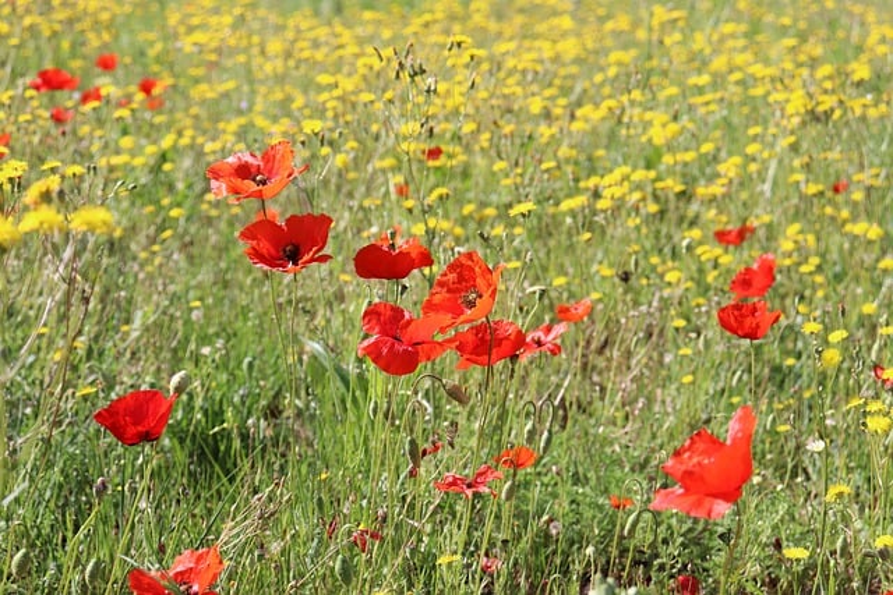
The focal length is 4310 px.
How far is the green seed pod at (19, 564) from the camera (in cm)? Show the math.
Edge pixels: (29, 547), (14, 577)
Physical span ~ 2.5 cm
Span in pixels = sqrt((29 - 14)**2 + (577 - 547)**2) = 34 px
Distance from the camera = focal length * physical span / span in pixels = 4310 * 2.5 / 34 = 316.9 cm
